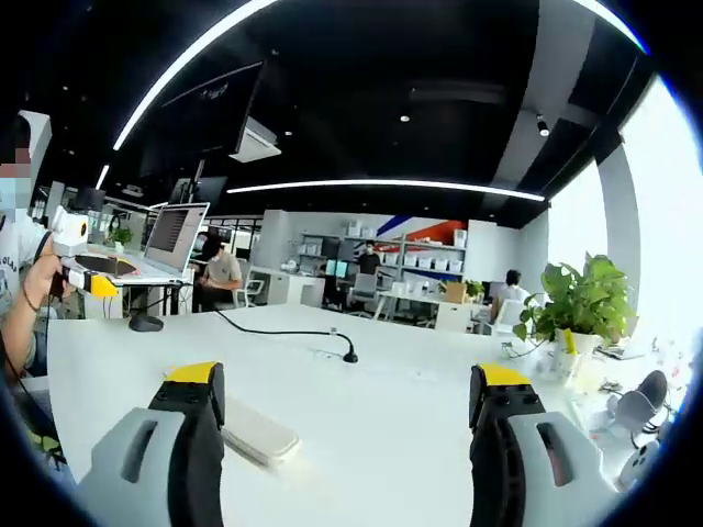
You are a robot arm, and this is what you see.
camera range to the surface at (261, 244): 4.99 m
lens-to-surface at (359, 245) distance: 4.94 m
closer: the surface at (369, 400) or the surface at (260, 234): the surface at (369, 400)
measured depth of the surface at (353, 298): 4.17 m
